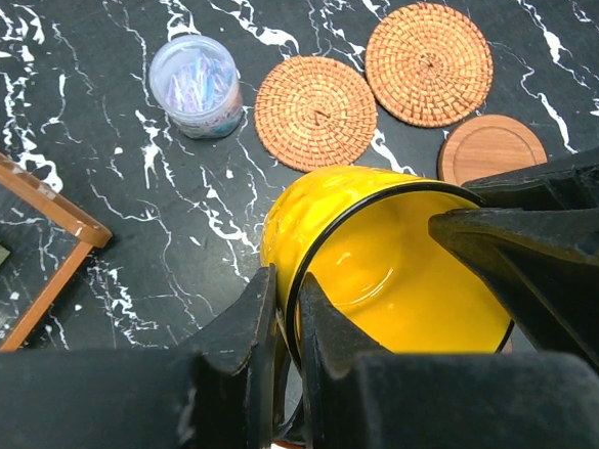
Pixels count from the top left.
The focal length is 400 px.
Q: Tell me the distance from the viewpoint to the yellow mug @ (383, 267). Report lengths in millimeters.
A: Relative to the camera, the yellow mug @ (383, 267) sits at a depth of 197 mm.
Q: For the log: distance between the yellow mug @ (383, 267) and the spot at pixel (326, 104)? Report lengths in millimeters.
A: Going straight from the yellow mug @ (383, 267) to the spot at pixel (326, 104) covers 174 mm.
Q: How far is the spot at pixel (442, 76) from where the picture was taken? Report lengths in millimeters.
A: From the lens, the spot at pixel (442, 76) is about 332 mm away.
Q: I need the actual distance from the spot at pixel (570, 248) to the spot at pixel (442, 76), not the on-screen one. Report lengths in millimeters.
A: In the real scene, the spot at pixel (570, 248) and the spot at pixel (442, 76) are separated by 281 mm, point to point.
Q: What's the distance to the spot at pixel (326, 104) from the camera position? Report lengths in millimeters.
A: From where the picture was taken, the spot at pixel (326, 104) is about 324 mm away.
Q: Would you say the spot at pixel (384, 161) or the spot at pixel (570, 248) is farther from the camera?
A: Out of the spot at pixel (384, 161) and the spot at pixel (570, 248), the one further from the camera is the spot at pixel (384, 161).
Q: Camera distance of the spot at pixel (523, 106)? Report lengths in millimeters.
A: The spot at pixel (523, 106) has a depth from the camera of 340 mm.
